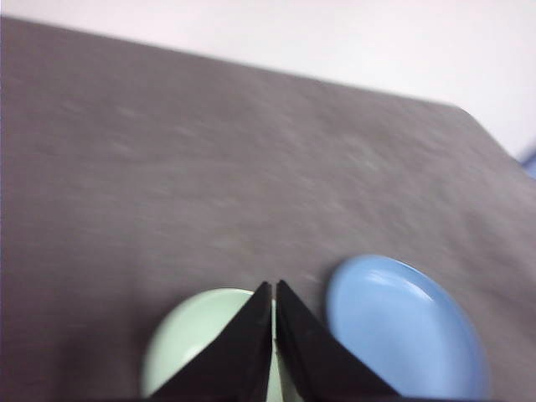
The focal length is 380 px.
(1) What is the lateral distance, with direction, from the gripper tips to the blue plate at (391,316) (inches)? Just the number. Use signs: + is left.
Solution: -5.4
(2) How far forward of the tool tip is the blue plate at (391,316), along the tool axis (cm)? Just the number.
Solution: 27.2
